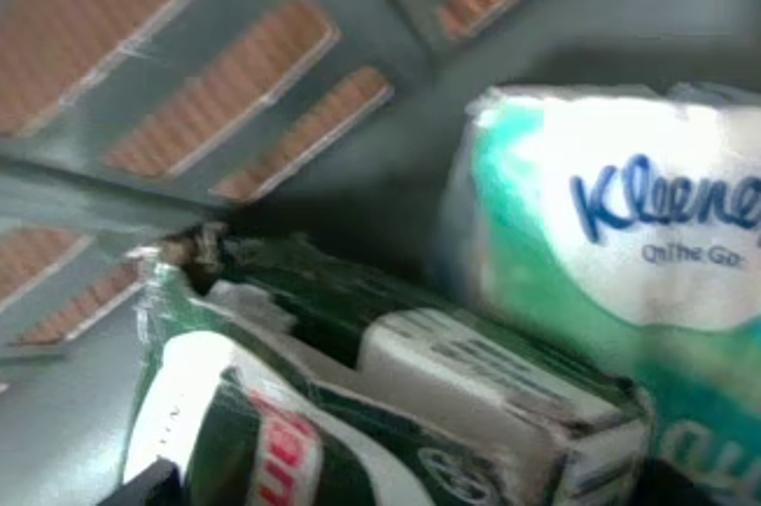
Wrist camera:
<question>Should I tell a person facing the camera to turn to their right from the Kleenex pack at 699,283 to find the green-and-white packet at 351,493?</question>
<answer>yes</answer>
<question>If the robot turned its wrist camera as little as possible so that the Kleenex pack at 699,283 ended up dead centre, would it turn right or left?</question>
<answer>right</answer>
